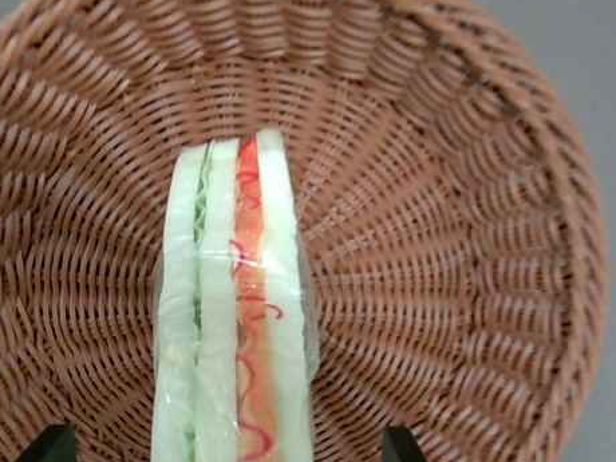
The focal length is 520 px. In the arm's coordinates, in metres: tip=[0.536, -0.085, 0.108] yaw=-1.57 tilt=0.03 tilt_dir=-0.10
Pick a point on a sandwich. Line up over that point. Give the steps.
Sandwich: at (236, 343)
Spot straight below the gripper: (232, 434)
Error right in the picture ≈ 0.001 m
Error up in the picture ≈ 0.029 m
Picture right, in the arm's axes = (cos(yaw), sin(yaw)) = (cos(-1.57), sin(-1.57)) = (0.001, -1.000)
Picture up, in the arm's axes = (-sin(yaw), cos(yaw)) = (1.000, 0.001)
Move = error right · picture right + error up · picture up = 0.001 · (0.001, -1.000) + 0.029 · (1.000, 0.001) = (0.029, -0.001) m
Target = tip + move = (0.536, -0.085) + (0.029, -0.001) = (0.565, -0.086) m
Distance to move = √(0.029² + (-0.001)²) = 0.029 m
Lined up already (within 0.02 m)? 0.029 ≥ 0.02, so no
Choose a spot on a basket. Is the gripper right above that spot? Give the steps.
Basket: at (469, 182)
Spot straight below the gripper: (232, 434)
Error right in the picture ≈ 0.104 m
Error up in the picture ≈ 0.079 m
Picture right, in the arm's axes = (cos(yaw), sin(yaw)) = (cos(-1.57), sin(-1.57)) = (0.001, -1.000)
Picture up, in the arm's axes = (-sin(yaw), cos(yaw)) = (1.000, 0.001)
Move = error right · picture right + error up · picture up = 0.104 · (0.001, -1.000) + 0.079 · (1.000, 0.001) = (0.079, -0.104) m
Target = tip + move = (0.536, -0.085) + (0.079, -0.104) = (0.615, -0.189) m
Distance to move = √(0.079² + (-0.104)²) = 0.131 m
Lined up (within 0.02 m)? 0.131 ≥ 0.02, so no
